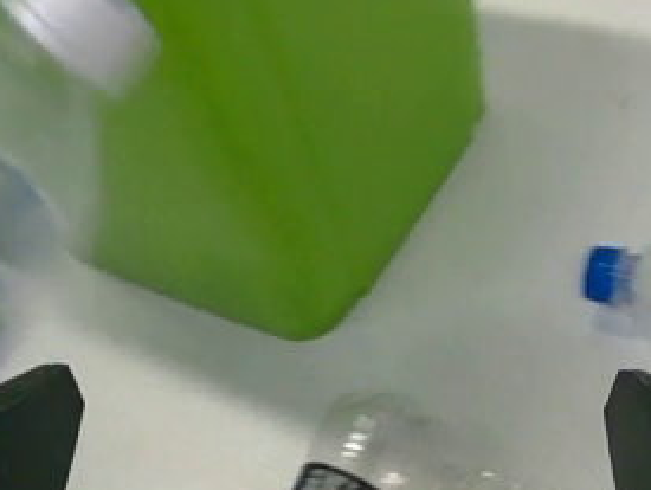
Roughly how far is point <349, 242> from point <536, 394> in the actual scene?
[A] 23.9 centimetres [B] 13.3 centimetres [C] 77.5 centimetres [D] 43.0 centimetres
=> B
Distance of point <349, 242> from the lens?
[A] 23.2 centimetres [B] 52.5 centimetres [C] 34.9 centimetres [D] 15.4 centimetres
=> B
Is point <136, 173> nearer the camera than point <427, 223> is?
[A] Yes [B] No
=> A
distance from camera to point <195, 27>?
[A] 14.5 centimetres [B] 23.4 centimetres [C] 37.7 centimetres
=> C
